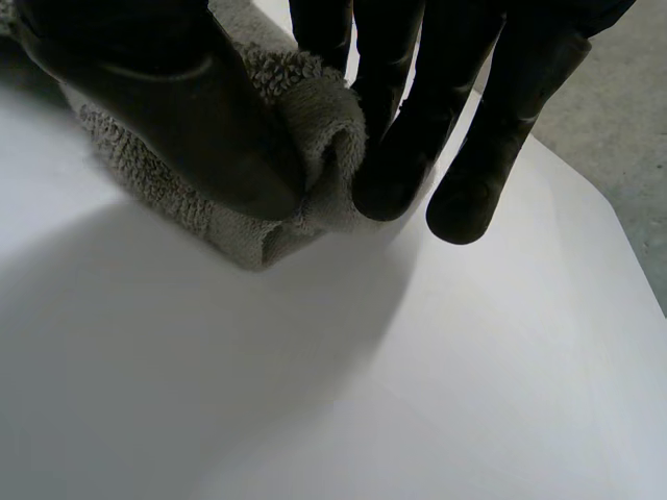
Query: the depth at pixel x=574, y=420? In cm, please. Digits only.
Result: 17.3
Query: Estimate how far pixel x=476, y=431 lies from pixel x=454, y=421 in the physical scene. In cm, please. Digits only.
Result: 1.0
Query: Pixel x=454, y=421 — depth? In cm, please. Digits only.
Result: 13.6
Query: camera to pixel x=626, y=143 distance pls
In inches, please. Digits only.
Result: 21.2
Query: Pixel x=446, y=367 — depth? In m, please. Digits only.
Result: 0.147
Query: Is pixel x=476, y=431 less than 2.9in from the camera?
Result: No.
